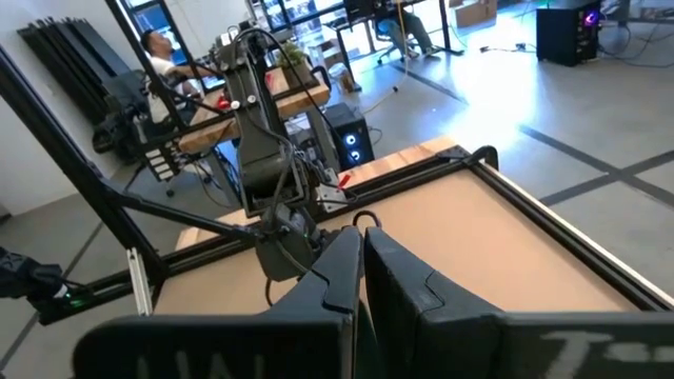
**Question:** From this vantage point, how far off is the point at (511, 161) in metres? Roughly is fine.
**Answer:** Looks like 2.2 metres.

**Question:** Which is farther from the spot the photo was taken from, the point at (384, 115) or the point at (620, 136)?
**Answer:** I think the point at (384, 115).

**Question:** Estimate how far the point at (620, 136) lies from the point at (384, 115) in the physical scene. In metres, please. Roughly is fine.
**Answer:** roughly 2.0 metres

